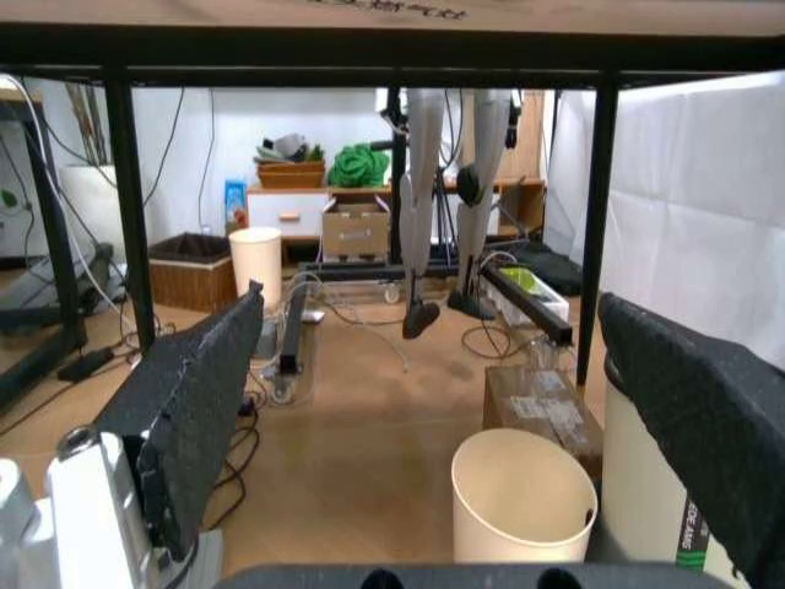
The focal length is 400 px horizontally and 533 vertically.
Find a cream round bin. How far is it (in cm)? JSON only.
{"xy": [524, 497], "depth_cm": 73.6}
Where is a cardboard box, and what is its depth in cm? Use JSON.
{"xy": [356, 227], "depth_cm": 213.4}
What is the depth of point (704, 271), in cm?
141.6
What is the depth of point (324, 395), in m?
1.34
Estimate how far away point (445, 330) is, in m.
1.75
